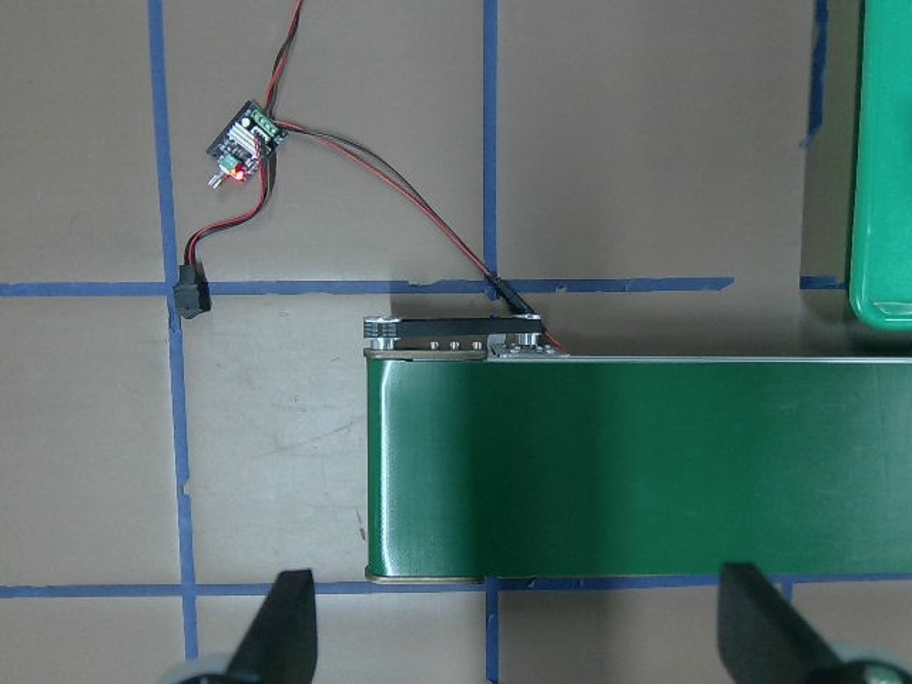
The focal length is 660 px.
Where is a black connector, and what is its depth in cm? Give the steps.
Location: (191, 291)
Edge pixels: (186, 264), (195, 316)
Apparent size = sqrt((195 - 186)^2 + (316 - 264)^2) = 53 px
Real size ≈ 3.9 cm
Depth = focal length * real size / apparent size = 660 * 3.9 / 53 = 48.6 cm
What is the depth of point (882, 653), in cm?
53.7
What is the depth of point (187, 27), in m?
0.47
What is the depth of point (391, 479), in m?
0.44
